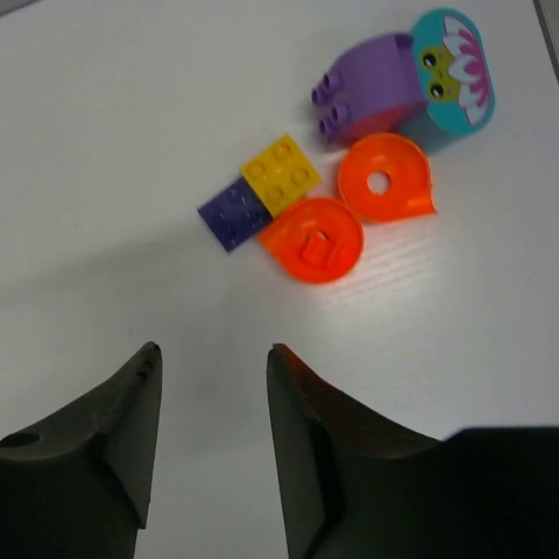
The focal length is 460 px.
Could you tell me the width of the yellow brick? (in inches) Return JSON. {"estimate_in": 1.2}
Is the orange round disc at (x=391, y=156)'s width under 0.9 inches? Return JSON. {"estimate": false}
what is distance of the yellow brick to the camera
(in inches) Return JSON. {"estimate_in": 9.3}
distance camera the purple block at (x=235, y=214)
(in inches) Return JSON. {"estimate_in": 10.2}
